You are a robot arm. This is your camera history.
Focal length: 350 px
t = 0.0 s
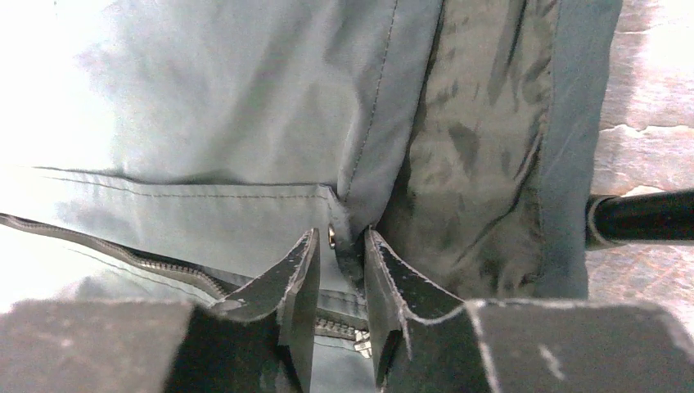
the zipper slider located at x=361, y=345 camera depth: 16.1cm
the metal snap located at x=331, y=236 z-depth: 15.3cm
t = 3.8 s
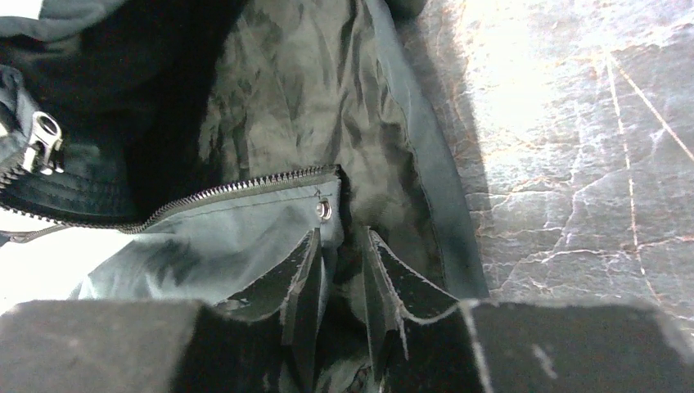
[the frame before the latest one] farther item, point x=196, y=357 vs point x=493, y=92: Point x=493, y=92
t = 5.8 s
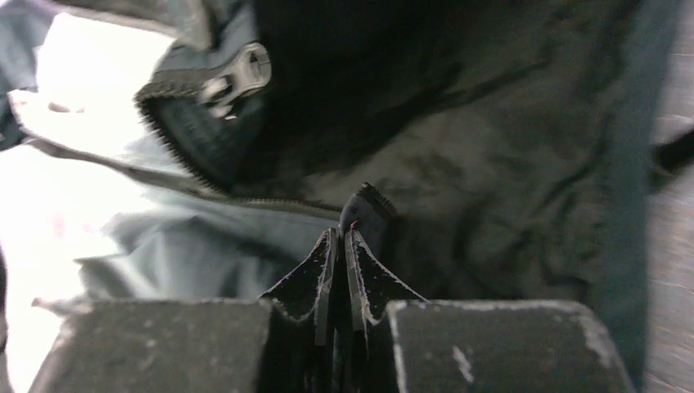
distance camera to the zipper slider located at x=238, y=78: 9.5cm
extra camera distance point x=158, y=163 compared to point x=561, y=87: 14.7cm
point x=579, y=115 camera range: 17.4cm
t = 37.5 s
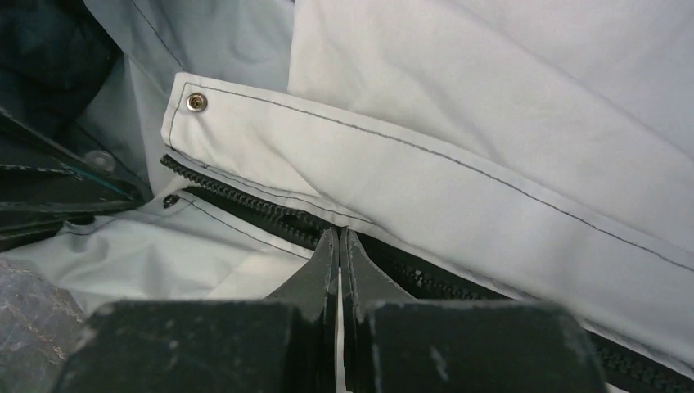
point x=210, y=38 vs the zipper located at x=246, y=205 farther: Point x=210, y=38
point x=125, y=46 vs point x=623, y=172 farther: Point x=125, y=46
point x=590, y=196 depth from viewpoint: 14.5cm
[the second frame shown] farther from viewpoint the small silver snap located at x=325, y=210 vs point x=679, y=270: The small silver snap located at x=325, y=210
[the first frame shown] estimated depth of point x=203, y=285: 19.3cm
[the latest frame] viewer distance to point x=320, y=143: 16.9cm
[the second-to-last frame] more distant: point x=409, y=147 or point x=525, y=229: Point x=409, y=147
